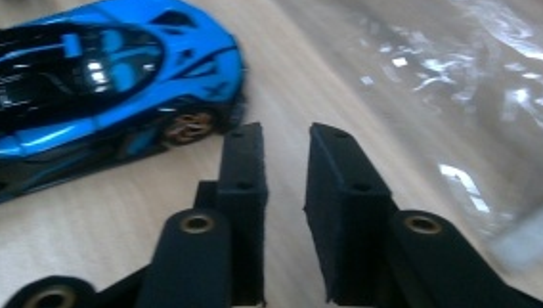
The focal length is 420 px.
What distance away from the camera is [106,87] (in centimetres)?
14.2

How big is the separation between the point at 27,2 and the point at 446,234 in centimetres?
21.1

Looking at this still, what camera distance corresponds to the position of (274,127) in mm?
170

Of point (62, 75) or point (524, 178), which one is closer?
point (62, 75)

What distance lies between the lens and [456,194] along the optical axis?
0.162 metres

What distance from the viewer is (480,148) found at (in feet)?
0.572

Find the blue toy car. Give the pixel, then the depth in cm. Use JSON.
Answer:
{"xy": [33, 94], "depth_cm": 13.4}

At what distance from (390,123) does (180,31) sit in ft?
0.309

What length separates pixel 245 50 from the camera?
0.624 feet

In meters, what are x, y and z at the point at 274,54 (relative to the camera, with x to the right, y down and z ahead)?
(0.001, -0.046, 0.190)

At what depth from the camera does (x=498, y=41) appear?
0.208 metres

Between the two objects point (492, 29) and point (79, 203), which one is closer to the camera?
point (79, 203)

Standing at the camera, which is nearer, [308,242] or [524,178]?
[308,242]

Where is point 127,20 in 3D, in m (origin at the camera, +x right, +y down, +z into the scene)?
(-0.057, -0.053, 0.160)

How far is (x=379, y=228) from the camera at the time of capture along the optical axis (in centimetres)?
7.8

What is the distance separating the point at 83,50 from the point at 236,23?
0.078 meters

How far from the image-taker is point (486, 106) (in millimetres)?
186

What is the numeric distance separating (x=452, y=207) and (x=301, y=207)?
5.7 cm
